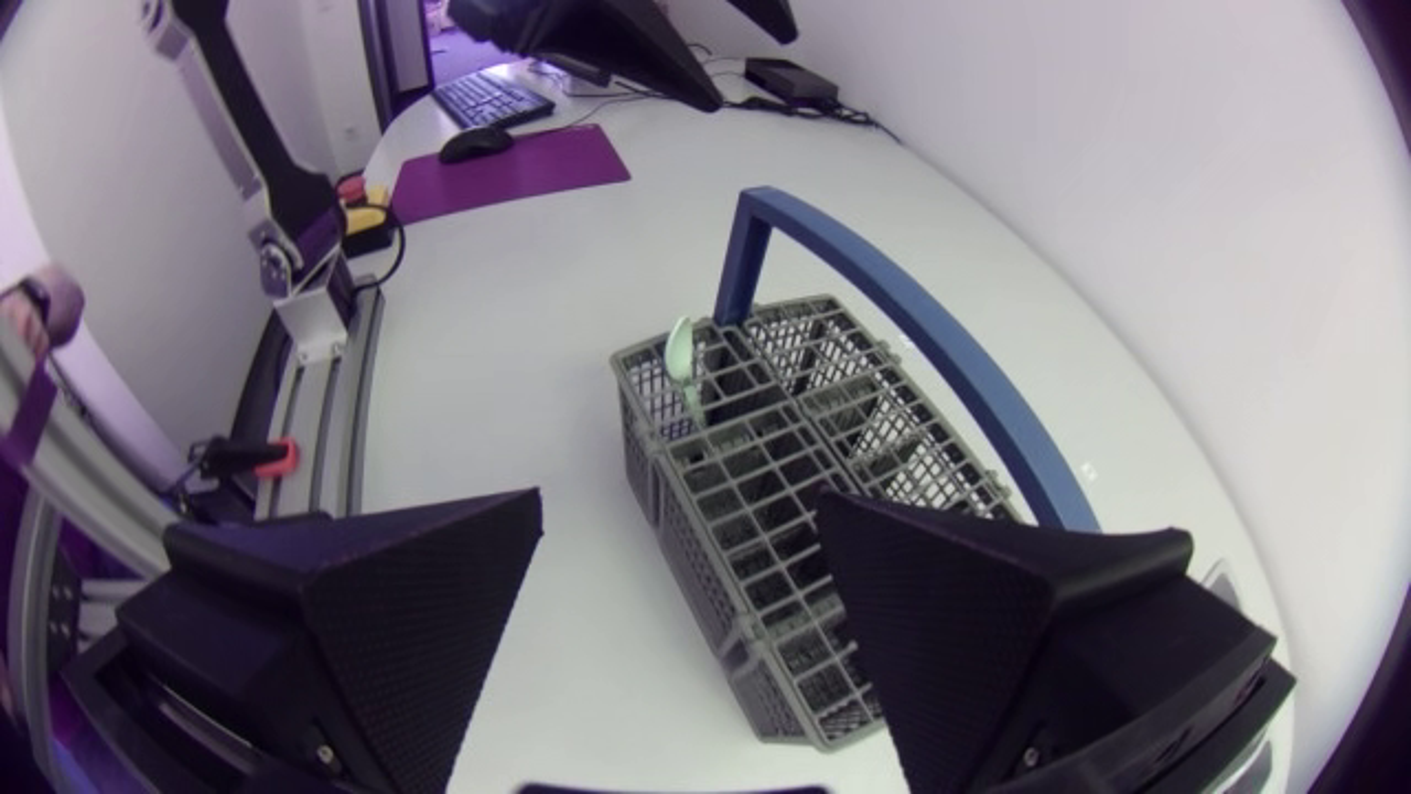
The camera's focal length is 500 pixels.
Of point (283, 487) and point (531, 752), point (283, 487) is higher.
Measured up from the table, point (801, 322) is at 5 inches.
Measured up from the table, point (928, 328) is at 9 inches.
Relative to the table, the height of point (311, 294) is 4 inches.
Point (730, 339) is 5 inches above the table.
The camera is 12 inches above the table.
